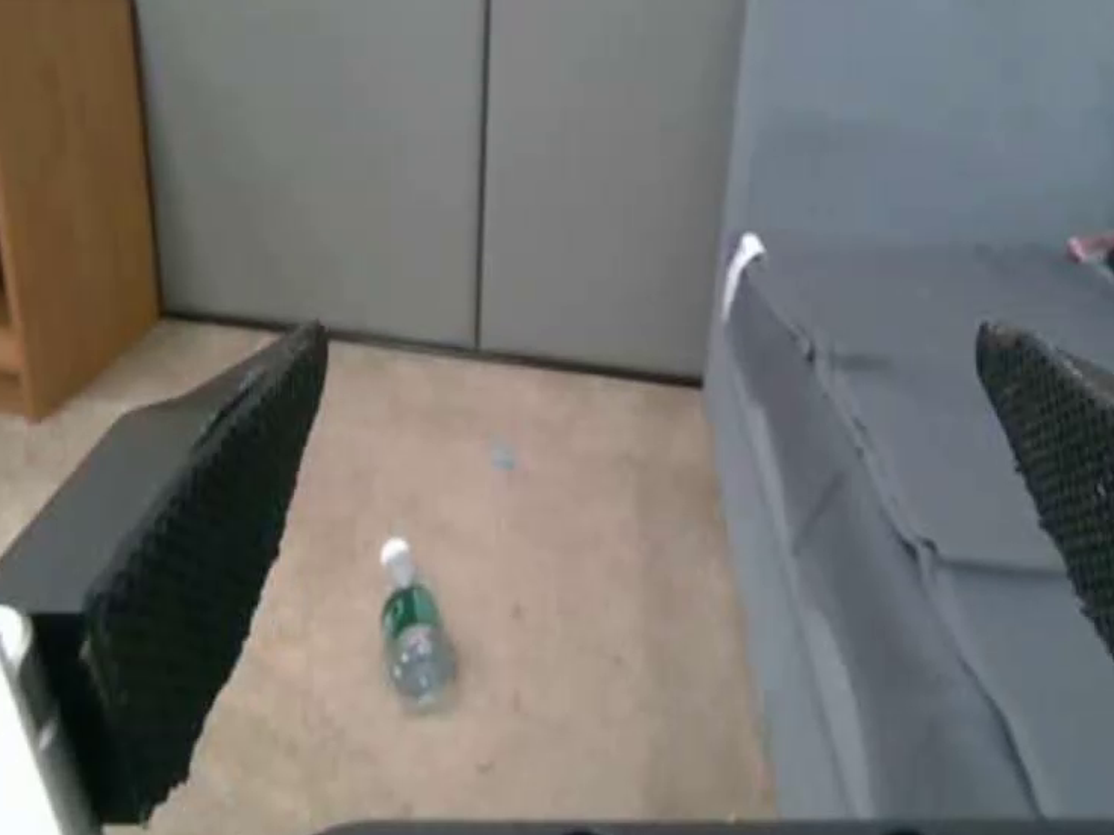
length (the green-labelled bottle):
7 inches.
lens-to-green-labelled bottle distance:
29 inches.
